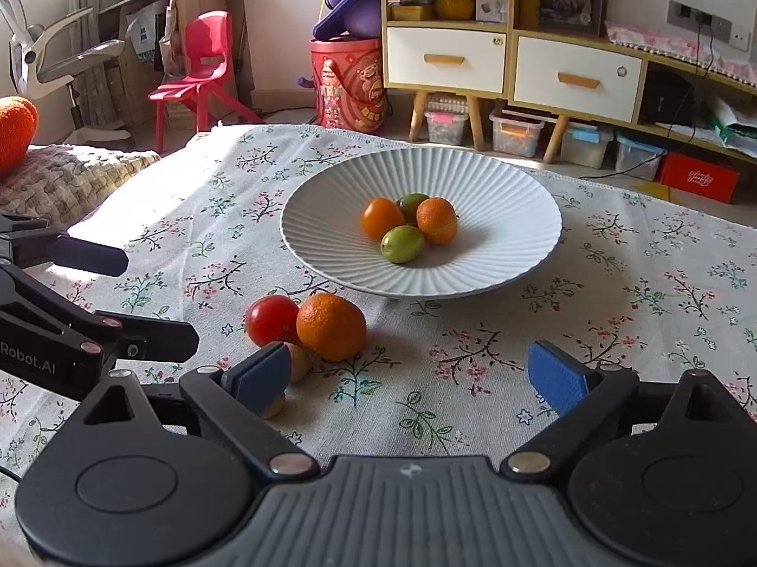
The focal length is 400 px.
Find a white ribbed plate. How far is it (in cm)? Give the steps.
Pixel: (510, 222)
Edge pixels: (280, 223), (561, 223)
Apparent size = 561 - 280 = 281 px
Real size: about 20.2 cm
Depth = focal length * real size / apparent size = 400 * 20.2 / 281 = 28.8 cm
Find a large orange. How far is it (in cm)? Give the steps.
Pixel: (332, 327)
Edge pixels: (300, 305), (361, 347)
Apparent size = sqrt((361 - 300)^2 + (347 - 305)^2) = 74 px
Real size: about 4.2 cm
Depth = focal length * real size / apparent size = 400 * 4.2 / 74 = 22.7 cm
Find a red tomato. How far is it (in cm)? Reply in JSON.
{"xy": [269, 320], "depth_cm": 22.8}
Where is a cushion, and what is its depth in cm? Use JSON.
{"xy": [73, 171], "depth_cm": 37.7}
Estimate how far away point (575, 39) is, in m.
0.922
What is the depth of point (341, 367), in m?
0.233
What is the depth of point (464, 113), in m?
1.213
